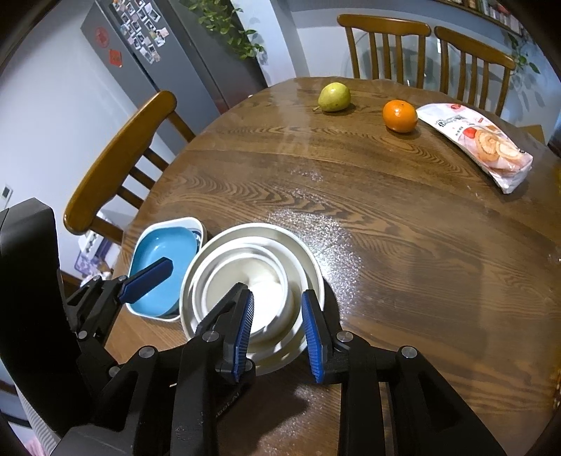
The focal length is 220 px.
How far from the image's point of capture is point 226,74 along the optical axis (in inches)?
36.69

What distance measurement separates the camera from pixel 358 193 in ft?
0.853

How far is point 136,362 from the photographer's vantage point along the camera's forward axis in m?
0.060

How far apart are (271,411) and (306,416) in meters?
0.037

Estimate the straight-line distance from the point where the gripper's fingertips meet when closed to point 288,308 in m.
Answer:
0.038

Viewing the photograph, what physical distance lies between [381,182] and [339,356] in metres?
0.248

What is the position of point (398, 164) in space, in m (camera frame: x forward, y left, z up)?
(0.262, -0.171, 0.108)

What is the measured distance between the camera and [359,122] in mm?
323

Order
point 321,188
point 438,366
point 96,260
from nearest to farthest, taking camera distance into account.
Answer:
1. point 438,366
2. point 321,188
3. point 96,260

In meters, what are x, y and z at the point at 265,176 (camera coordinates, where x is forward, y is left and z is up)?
(0.320, 0.020, 0.096)

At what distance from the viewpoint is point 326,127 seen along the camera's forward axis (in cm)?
33.8

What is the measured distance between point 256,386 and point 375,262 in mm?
185

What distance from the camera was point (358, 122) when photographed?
323 mm

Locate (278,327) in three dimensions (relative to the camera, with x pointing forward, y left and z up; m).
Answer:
(0.158, 0.000, -0.067)

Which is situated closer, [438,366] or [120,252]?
[438,366]

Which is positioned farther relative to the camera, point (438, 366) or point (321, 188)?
point (321, 188)

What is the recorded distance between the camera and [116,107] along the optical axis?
3.474 ft

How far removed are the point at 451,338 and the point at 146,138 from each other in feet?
2.319

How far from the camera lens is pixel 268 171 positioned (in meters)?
0.324

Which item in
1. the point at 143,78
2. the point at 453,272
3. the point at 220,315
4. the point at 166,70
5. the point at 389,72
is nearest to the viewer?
the point at 220,315

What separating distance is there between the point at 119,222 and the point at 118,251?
345 millimetres

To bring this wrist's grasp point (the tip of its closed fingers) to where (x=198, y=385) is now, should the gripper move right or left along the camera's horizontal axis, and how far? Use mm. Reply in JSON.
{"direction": "left", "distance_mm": 27}

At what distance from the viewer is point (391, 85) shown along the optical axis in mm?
362

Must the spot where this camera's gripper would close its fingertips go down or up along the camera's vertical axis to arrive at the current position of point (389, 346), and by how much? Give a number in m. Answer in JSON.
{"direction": "down", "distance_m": 0.068}

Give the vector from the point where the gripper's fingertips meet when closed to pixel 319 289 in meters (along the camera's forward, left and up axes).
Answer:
(0.037, -0.031, -0.002)

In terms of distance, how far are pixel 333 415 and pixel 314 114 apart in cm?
46.8

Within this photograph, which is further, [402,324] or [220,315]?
[402,324]
